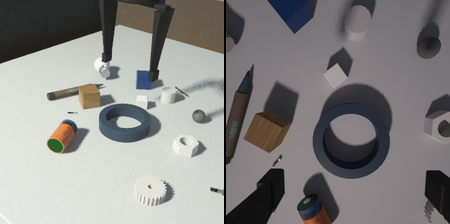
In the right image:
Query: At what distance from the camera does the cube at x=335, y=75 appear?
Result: About 19.6 cm.
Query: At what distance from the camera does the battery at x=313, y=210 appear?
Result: About 20.9 cm.
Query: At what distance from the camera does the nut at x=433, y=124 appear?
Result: About 20.1 cm.
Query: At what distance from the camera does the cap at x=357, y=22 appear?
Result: About 18.4 cm.
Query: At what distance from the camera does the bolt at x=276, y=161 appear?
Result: About 23.2 cm.
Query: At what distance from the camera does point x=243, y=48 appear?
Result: About 21.9 cm.
